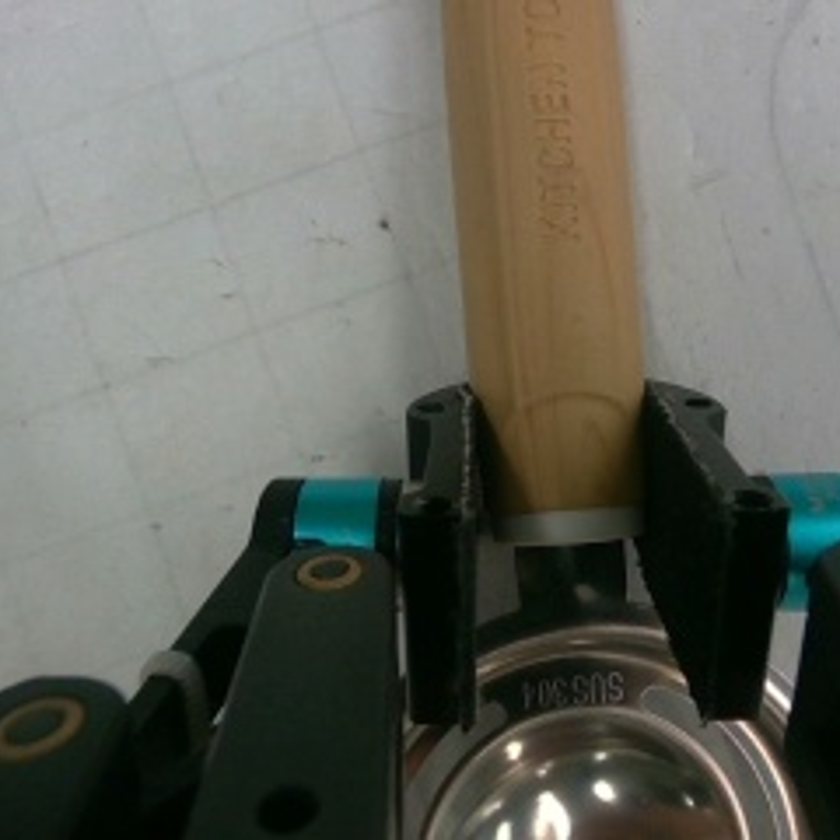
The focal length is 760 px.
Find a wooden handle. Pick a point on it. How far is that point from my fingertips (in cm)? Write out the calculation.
Where the fingertips would meet: at (538, 463), depth ≈ 11.2 cm
Wooden handle: at (544, 208), depth ≈ 8.2 cm
Ahead = object depth - fingertip depth = 8.2 - 11.2 = -3.0 cm
Right of the fingertips ≈ -0.2 cm
Down from the fingertips ≈ -2.9 cm
Total distance = √(ahead² + right² + down²) = √((-3.0)² + (-0.2)² + (-2.9)²) = 4.2 cm
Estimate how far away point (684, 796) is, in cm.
8.8
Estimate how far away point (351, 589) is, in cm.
6.2
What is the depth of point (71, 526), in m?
0.113
